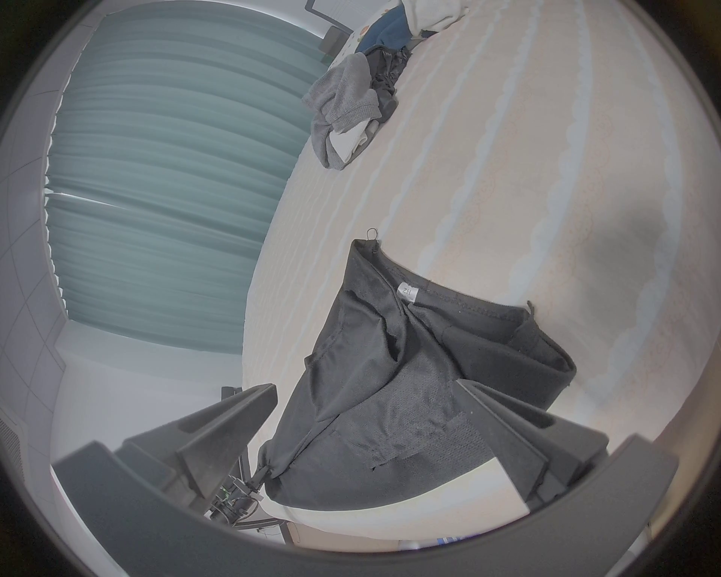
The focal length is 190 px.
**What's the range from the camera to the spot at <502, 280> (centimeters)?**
11.0cm

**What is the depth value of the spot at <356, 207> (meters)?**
0.283m

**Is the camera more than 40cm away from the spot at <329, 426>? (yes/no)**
no

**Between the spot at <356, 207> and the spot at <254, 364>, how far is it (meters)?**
0.731m

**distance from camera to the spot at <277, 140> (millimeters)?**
1134mm

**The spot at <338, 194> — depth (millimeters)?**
349mm

